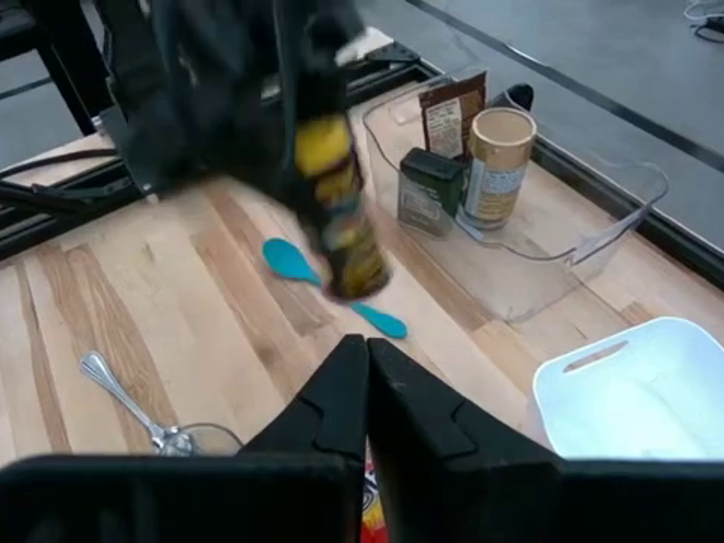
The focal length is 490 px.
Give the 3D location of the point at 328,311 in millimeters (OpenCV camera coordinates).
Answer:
(-34, 39, 484)

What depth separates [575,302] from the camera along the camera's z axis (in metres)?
0.48

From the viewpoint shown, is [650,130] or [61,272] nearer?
[61,272]

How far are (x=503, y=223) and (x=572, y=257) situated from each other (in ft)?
0.27

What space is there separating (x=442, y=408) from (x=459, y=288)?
17.10 inches

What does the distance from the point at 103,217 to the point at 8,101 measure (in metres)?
2.49

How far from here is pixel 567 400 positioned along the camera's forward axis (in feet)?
1.31

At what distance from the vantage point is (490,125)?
18.80 inches

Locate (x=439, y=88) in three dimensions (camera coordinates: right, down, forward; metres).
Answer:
(0.077, -0.183, 0.498)

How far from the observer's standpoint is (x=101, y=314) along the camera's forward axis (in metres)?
0.49

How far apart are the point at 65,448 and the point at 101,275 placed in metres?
0.19

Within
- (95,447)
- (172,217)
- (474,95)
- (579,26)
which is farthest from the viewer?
(579,26)

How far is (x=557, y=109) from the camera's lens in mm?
2242

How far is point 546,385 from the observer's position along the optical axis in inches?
14.28

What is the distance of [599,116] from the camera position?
2.20 m

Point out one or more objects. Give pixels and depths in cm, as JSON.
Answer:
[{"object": "blue spoon", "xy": [290, 260], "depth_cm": 51.6}, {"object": "jar", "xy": [344, 219], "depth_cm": 28.9}]

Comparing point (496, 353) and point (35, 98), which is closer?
point (496, 353)

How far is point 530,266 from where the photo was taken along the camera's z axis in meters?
0.51
